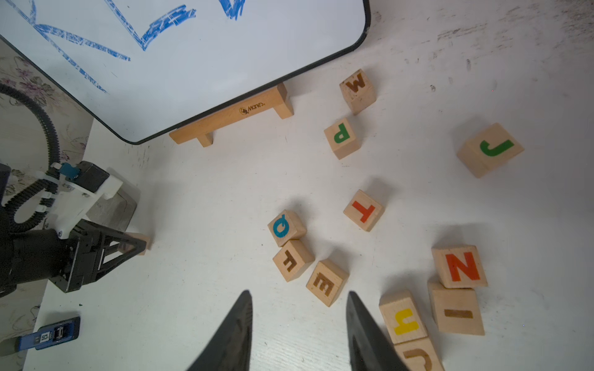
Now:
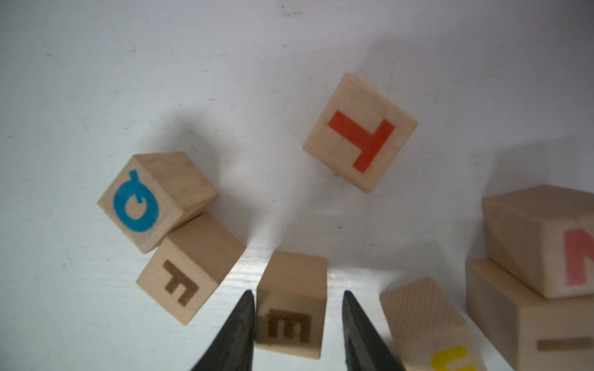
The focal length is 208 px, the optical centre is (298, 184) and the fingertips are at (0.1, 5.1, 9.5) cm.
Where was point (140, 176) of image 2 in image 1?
[285, 216]
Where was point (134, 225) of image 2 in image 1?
[278, 234]
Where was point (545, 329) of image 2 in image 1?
[447, 304]
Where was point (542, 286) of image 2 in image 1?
[443, 282]
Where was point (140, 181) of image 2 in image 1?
[285, 218]
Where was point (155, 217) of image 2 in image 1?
[286, 232]
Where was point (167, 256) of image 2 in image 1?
[287, 248]
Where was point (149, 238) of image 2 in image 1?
[282, 240]
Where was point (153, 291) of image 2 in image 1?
[278, 263]
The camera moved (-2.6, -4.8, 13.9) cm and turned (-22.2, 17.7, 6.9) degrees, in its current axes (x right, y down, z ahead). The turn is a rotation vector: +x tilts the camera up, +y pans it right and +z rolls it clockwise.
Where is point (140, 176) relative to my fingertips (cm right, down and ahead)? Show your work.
Match in image 1: (285, 216)
Lens distortion: small
Corrected for the turn = (285, 216) rotated by (22.2, -17.7, -6.9) degrees = (215, 139)
Parallax in x = 215 - 140 = 75 px
Pixels from centre = 215 - 298 = -83 px
Depth = (focal length · move right - pixels from centre · move ahead) / parallax = (208 · (-2.6) - (-83) · 13.9) / 75 = (-540.8 - (-1153.7)) / 75 = 612.9 / 75 = 8.2 cm
Right of the camera = (x - centre x) · depth / focal length = (140 - 298) · 8.2 / 208 = -6.2 cm
Down from the camera = (y - centre y) · depth / focal length = (176 - 184) · 8.2 / 208 = -0.3 cm
From the fingertips = (right, down, depth) - fingertips = (-6.2, -0.3, 8.2) - (0.1, 5.1, 9.5) = (-6.3, -5.4, -1.3) cm
If I closed now, would that point be between the fingertips? no
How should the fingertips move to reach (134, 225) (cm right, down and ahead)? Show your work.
Match in image 1: (278, 234)
Lens distortion: small
Corrected for the turn = (278, 234) rotated by (22.2, -17.7, -6.9) degrees = (211, 159)
Parallax in x = 211 - 134 = 77 px
Pixels from centre = 211 - 298 = -87 px
Depth = (focal length · move right - pixels from centre · move ahead) / parallax = (208 · (-2.6) - (-87) · 13.9) / 77 = (-540.8 - (-1209.3)) / 77 = 668.5 / 77 = 8.7 cm
Right of the camera = (x - centre x) · depth / focal length = (134 - 298) · 8.7 / 208 = -6.9 cm
Down from the camera = (y - centre y) · depth / focal length = (225 - 184) · 8.7 / 208 = 1.7 cm
From the fingertips = (right, down, depth) - fingertips = (-6.9, 1.7, 8.7) - (0.1, 5.1, 9.5) = (-7.0, -3.4, -0.8) cm
If I closed now, would that point be between the fingertips? no
